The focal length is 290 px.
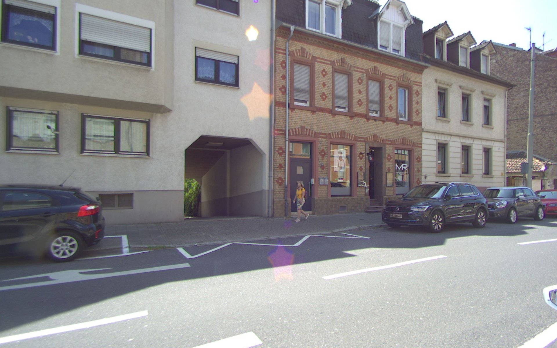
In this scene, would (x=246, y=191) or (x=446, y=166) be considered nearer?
(x=246, y=191)

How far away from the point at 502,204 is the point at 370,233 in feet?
23.4

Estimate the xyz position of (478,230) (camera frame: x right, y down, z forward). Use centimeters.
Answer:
(694, 183, 1001)

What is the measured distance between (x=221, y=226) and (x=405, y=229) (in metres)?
6.44

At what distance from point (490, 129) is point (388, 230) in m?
15.4

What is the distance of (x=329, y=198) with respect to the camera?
13204 millimetres

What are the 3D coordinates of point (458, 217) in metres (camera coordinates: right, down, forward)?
(6.24, 1.38, 10.04)

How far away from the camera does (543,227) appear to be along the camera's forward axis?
1091 centimetres

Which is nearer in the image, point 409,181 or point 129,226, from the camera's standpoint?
point 129,226

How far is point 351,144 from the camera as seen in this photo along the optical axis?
14.0 metres

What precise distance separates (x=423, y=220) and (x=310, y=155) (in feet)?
18.0

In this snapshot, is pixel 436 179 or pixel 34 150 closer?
pixel 34 150

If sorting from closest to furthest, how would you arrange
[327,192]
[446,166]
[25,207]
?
[25,207] < [327,192] < [446,166]

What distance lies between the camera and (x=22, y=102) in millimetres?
8299

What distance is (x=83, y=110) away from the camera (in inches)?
353

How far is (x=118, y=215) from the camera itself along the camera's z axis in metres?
9.41

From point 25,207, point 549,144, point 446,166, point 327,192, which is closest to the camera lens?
point 25,207

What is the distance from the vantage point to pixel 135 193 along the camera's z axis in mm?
9660

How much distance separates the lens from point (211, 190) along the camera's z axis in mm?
19166

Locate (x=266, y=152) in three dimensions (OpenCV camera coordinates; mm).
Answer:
(-580, -938, 11873)

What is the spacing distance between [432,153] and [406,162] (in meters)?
1.92

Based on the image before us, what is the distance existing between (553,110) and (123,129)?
112 feet

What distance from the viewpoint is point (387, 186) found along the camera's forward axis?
15126 mm
